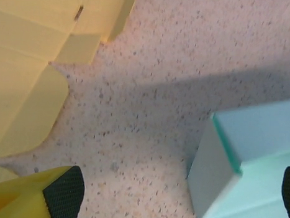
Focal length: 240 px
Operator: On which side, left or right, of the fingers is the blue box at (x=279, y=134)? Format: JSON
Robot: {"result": "right"}
